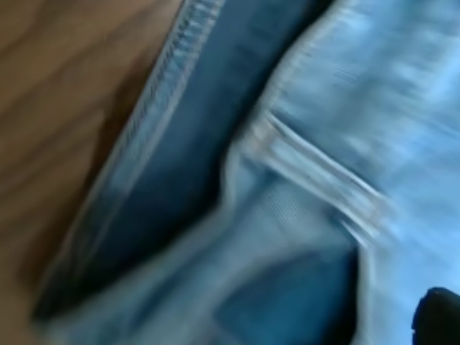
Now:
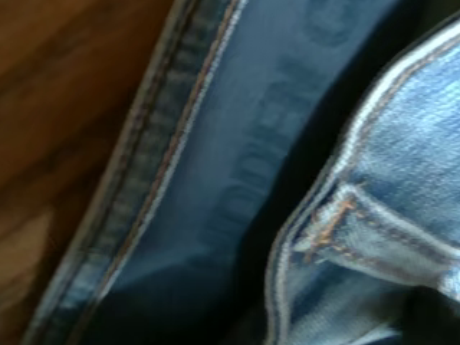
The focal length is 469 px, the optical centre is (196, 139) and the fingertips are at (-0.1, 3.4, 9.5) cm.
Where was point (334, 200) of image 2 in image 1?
[267, 126]
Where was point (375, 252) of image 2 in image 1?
[294, 163]
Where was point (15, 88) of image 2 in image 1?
[90, 55]
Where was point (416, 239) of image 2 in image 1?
[318, 158]
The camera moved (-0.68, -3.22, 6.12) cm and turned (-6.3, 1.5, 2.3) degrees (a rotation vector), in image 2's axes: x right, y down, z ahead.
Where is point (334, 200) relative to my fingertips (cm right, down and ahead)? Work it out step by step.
In image 1: (267, 126)
Lens distortion: small
With the camera's turn undone = (267, 126) rotated by (6.3, -1.5, -2.3) degrees = (253, 72)
Shift in y = 72 − 200 = -128 px
Pixels from centre = 72 − 139 = -67 px
Depth = (focal length × move down − pixels from centre × move ahead) ÷ shift = (469 × (-3.22) − (-67) × 6.12) ÷ (-128) = (-1510.18 − (-410.04)) ÷ (-128) = -1100.14 ÷ (-128) = 8.6 cm
Right of the camera = (x − centre x) × depth ÷ focal length = (334 − 196) × 8.6 ÷ 469 = 2.5 cm
Down from the camera = (y − centre y) × depth ÷ focal length = (200 − 139) × 8.6 ÷ 469 = 1.1 cm
From the fingertips = (right, down, depth) − fingertips = (2.5, 1.1, 8.6) − (-0.1, 3.4, 9.5) = (2.6, -2.3, -0.9) cm
Would the fingertips close on that exact spot? no
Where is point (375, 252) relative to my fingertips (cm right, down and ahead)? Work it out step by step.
In image 1: (294, 163)
Lens distortion: small
With the camera's turn undone = (294, 163) rotated by (6.3, -1.5, -2.3) degrees = (281, 108)
Shift in y = 108 − 252 = -144 px
Pixels from centre = 108 − 139 = -31 px
Depth = (focal length × move down − pixels from centre × move ahead) ÷ shift = (469 × (-3.22) − (-31) × 6.12) ÷ (-144) = (-1510.18 − (-189.72)) ÷ (-144) = -1320.46 ÷ (-144) = 9.2 cm
Right of the camera = (x − centre x) × depth ÷ focal length = (375 − 196) × 9.2 ÷ 469 = 3.5 cm
Down from the camera = (y − centre y) × depth ÷ focal length = (252 − 139) × 9.2 ÷ 469 = 2.2 cm
From the fingertips = (right, down, depth) − fingertips = (3.5, 2.2, 9.2) − (-0.1, 3.4, 9.5) = (3.6, -1.2, -0.3) cm
Would the fingertips close on that exact spot? maybe
